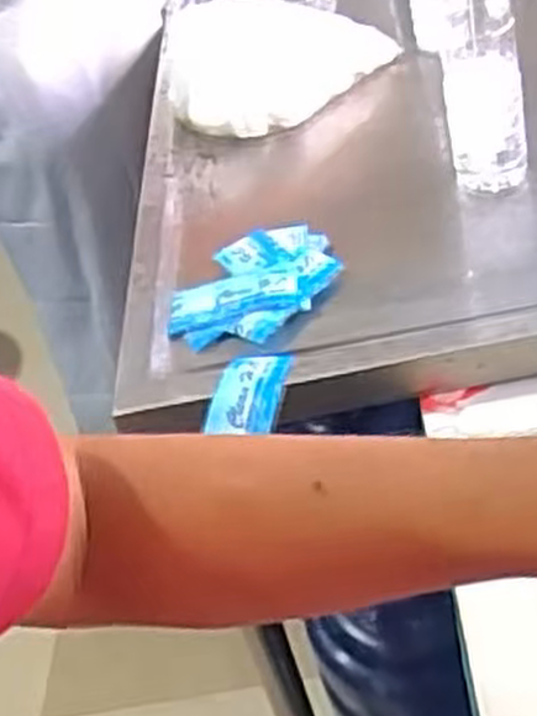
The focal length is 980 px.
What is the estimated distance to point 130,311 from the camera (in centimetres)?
82.7

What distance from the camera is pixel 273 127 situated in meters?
0.92

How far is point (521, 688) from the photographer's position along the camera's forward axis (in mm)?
554

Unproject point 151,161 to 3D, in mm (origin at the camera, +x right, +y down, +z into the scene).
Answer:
(-110, -186, 931)

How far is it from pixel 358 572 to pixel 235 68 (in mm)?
683

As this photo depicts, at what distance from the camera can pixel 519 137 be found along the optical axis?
760mm

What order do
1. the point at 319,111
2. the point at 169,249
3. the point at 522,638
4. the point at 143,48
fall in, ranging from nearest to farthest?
the point at 522,638, the point at 169,249, the point at 319,111, the point at 143,48

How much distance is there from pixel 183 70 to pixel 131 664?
939 millimetres

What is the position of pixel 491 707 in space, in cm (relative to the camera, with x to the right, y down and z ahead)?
(12.1, 18.4, 55.4)

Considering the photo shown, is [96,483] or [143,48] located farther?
[143,48]

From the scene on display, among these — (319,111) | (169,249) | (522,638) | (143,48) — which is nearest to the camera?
(522,638)

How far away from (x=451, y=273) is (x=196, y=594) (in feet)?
1.38

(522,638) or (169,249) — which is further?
(169,249)

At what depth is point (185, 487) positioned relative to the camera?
0.39 meters

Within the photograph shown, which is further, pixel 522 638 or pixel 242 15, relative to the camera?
pixel 242 15

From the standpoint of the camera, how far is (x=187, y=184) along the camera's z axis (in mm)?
914

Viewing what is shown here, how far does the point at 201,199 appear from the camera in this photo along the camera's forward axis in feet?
2.91

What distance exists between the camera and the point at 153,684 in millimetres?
1532

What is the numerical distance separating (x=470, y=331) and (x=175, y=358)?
215mm

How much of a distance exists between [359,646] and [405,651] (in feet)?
0.17

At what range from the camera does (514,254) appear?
75.0cm

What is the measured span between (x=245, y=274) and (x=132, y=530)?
16.16 inches

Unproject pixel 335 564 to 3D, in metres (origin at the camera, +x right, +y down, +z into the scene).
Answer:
(0.024, 0.069, 0.353)
